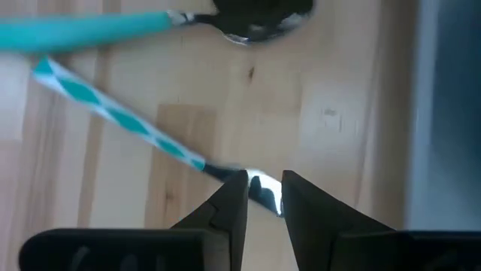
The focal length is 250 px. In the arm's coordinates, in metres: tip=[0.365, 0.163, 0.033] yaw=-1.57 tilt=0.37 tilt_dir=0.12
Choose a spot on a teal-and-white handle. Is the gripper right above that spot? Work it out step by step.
Teal-and-white handle: pixel (113, 109)
Going straight down, the gripper lands at: (262, 167)
Gap right in the image: about -0.090 m
Gap up in the image: about 0.035 m
Image right, in the arm's axes = (cos(yaw), sin(yaw)) = (cos(-1.57), sin(-1.57)) = (0.001, -1.000)
Image up, in the arm's axes = (-sin(yaw), cos(yaw)) = (1.000, 0.001)
Move = gap right * image right + gap up * image up = -0.090 * (0.001, -1.000) + 0.035 * (1.000, 0.001) = (0.035, 0.090) m
New position = tip + move = (0.365, 0.163) + (0.035, 0.090) = (0.400, 0.253) m
Distance to move = sqrt(0.035^2 + 0.090^2) = 0.097 m
Lined up (within 0.02 m)? 0.097 >= 0.02, so no
